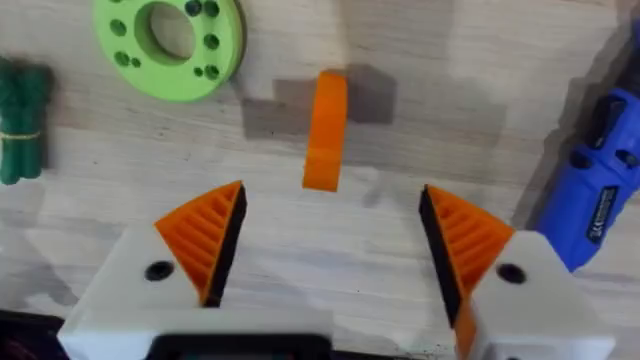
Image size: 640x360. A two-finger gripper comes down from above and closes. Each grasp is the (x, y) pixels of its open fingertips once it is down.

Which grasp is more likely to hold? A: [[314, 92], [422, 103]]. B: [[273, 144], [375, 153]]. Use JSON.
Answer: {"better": "B", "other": "misses"}

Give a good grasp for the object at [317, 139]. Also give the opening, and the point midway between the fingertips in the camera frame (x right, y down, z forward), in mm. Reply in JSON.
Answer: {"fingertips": [[291, 127], [361, 138]], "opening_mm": 42, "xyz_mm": [1, -24, 216]}

